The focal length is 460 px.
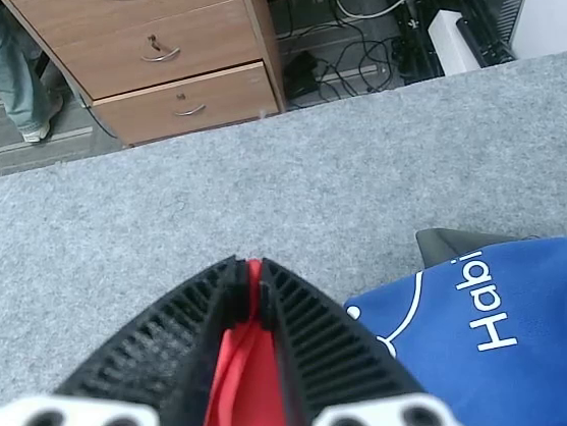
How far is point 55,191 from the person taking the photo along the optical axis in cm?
46.1

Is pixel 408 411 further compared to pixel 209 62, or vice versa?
pixel 209 62

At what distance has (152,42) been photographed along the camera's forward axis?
1069 millimetres

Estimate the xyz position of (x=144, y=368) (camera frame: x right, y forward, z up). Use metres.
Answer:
(-0.026, 0.088, -0.029)

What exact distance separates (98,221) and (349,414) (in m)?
0.400

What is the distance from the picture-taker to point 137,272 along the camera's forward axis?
398 millimetres

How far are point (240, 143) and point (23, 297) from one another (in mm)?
240

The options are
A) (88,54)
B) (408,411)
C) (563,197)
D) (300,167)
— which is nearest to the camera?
(408,411)

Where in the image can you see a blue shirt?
(506, 313)

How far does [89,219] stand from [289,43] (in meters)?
1.124

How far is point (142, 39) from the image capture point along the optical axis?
1.059 metres

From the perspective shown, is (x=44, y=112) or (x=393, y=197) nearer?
(x=393, y=197)

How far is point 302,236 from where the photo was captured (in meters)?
0.370

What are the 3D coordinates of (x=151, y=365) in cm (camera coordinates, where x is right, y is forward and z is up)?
(-2.5, 8.9, -2.9)

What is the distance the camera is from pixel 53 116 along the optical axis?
5.077ft

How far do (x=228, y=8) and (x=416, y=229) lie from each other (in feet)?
2.758

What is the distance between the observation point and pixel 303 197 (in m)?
0.385

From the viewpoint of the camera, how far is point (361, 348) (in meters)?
0.097
